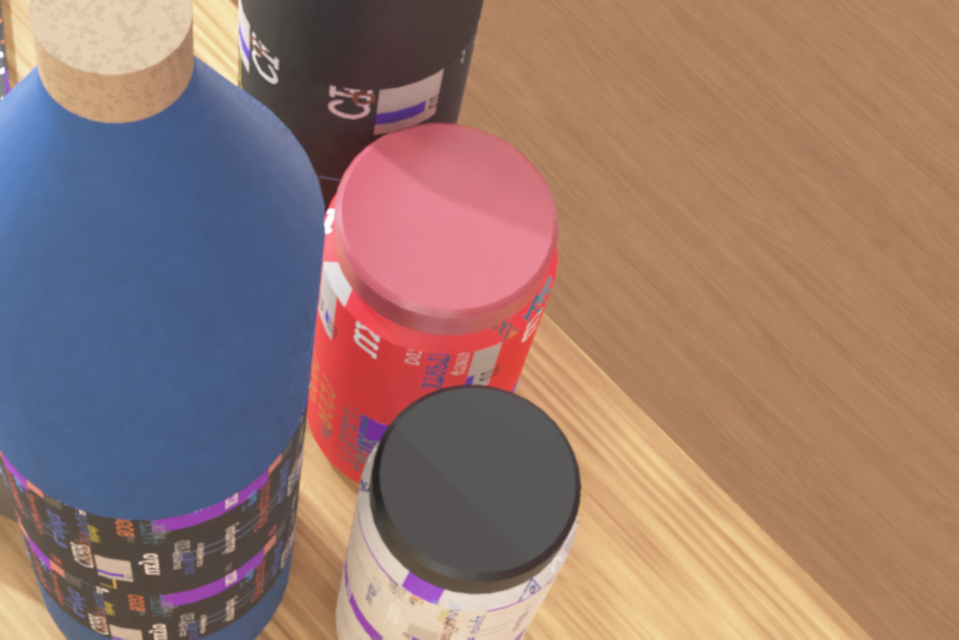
Quick one: depth of the point at (318, 221)? I need it in millimetres.
=> 382 mm
The point at (711, 94) or the jar near (460, 520), farther from camera?
=> The point at (711, 94)
Of the two, the bottle near (152, 327) and the point at (814, 563), which one is farther back?
=> The point at (814, 563)
the point at (48, 541) further from lens than the point at (853, 275)
=> No
The point at (222, 313) is how far from the camera? I need it in millimetres.
=> 358 mm
What's the z-distance of the point at (175, 419) from the camera? I need it in millimetres.
=> 376 mm
